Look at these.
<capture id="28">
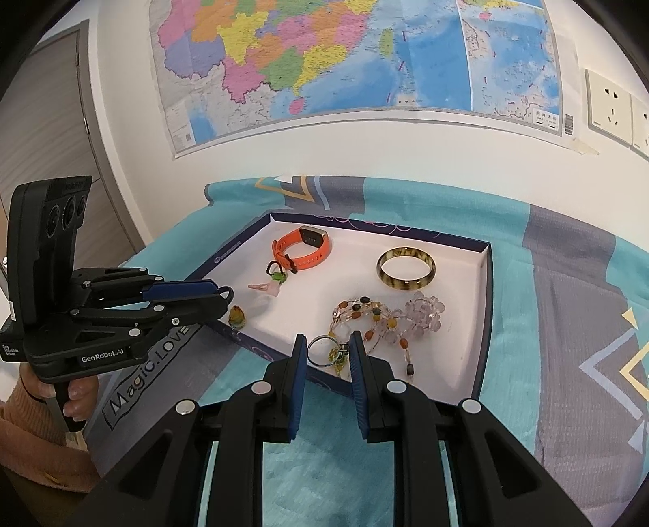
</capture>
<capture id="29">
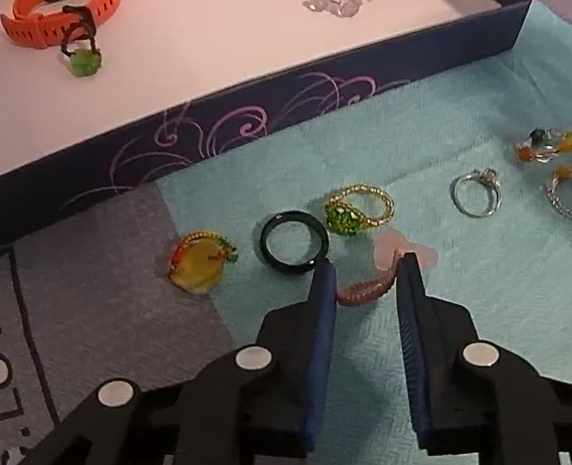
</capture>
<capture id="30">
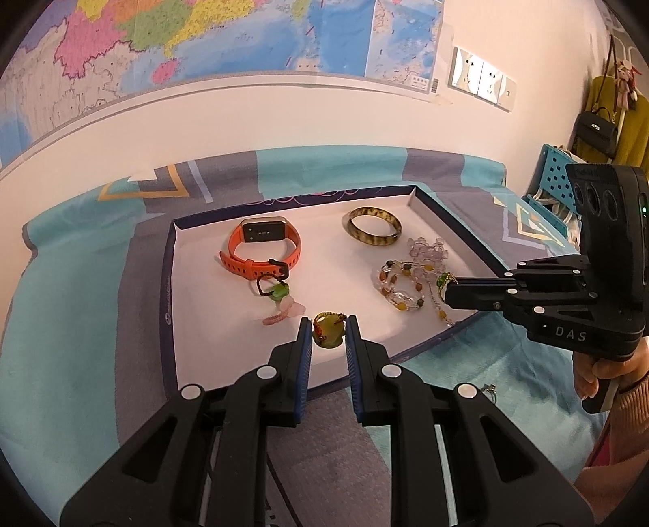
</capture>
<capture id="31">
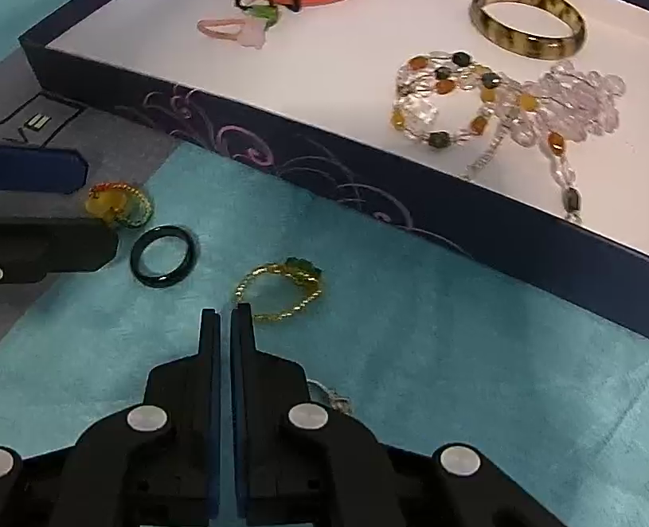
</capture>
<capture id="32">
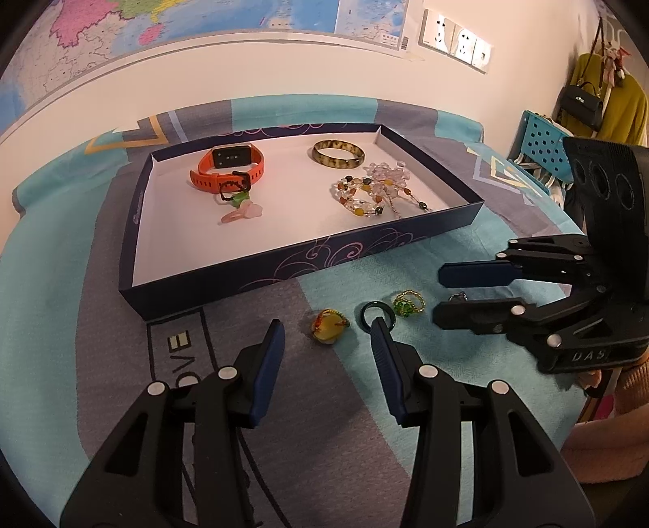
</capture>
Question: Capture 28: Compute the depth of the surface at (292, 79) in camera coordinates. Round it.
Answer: 31cm

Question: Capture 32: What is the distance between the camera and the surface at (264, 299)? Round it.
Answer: 15cm

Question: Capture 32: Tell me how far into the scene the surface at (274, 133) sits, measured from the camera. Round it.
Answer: 26cm

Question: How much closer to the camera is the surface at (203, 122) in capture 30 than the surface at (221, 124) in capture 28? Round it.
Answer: 19cm

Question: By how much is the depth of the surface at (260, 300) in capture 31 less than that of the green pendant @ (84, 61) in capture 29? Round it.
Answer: 4cm

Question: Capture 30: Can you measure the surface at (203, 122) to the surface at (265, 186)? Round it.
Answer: 13cm

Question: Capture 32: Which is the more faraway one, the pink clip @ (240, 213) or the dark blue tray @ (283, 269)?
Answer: The pink clip

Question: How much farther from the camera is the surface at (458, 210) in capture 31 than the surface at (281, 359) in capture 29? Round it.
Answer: 5cm

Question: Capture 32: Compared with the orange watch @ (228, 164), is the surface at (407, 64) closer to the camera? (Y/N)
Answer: N

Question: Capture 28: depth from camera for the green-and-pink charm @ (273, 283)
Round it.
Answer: 26cm

